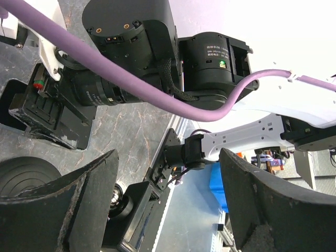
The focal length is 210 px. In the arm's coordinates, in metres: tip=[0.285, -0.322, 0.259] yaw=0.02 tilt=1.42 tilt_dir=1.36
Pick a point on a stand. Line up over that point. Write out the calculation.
Stand: at (123, 205)
Going straight down, the gripper lands at: (17, 181)
Offset right in the image ≈ 0.035 m
Offset up in the image ≈ -0.033 m
Image right, in the arm's axes = (cos(yaw), sin(yaw)) = (cos(0.02), sin(0.02)) = (1.000, 0.020)
Image up, in the arm's axes = (-sin(yaw), cos(yaw)) = (-0.020, 1.000)
Move = offset right · image right + offset up · image up = 0.035 · (1.000, 0.020) + (-0.033) · (-0.020, 1.000) = (0.036, -0.032) m
Goal = tip + move = (0.285, -0.322) + (0.036, -0.032) = (0.321, -0.354) m
Length of the move = √(0.036² + (-0.032)²) = 0.048 m
Lined up before the move (within 0.02 m)? 0.048 ≥ 0.02, so no
